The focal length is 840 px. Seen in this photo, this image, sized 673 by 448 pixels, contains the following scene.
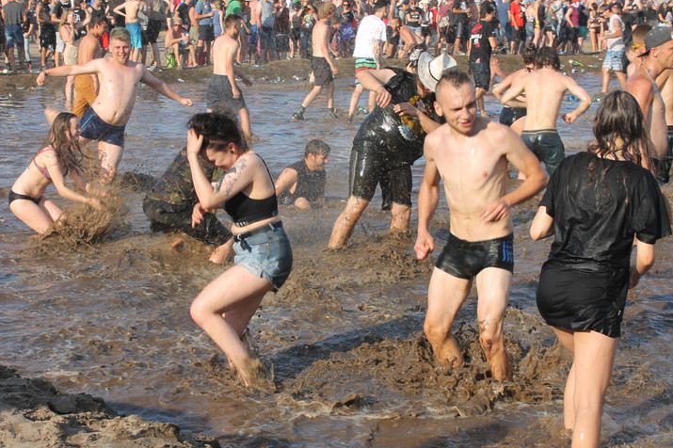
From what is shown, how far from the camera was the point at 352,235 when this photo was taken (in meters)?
8.04

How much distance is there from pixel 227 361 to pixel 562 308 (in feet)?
7.73

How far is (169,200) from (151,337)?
169 centimetres

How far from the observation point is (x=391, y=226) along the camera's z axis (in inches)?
312

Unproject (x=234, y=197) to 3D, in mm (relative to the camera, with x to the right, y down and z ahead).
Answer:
(-566, -149, 4669)

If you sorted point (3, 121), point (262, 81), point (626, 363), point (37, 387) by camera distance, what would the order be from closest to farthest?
point (37, 387)
point (626, 363)
point (3, 121)
point (262, 81)

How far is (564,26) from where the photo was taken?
26470 millimetres

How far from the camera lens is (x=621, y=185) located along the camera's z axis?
3.65 metres

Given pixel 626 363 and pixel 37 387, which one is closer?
pixel 37 387

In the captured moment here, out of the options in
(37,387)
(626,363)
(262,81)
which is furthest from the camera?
(262,81)

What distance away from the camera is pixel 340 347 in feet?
18.6

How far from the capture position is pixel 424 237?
5044 mm

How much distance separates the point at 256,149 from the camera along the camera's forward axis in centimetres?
1193

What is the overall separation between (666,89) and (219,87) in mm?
5420

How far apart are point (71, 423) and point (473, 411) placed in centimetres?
222

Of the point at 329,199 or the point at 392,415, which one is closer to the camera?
the point at 392,415

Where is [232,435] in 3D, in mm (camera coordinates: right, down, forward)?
(-553, 1119, 4418)

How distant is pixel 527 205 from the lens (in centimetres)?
951

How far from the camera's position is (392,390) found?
5.06 meters

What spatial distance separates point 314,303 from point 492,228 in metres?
2.20

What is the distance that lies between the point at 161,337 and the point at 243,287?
1325 mm

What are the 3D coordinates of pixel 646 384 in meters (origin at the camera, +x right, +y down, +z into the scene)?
(1.87, 0.97, 5.16)

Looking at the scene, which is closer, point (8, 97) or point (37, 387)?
point (37, 387)
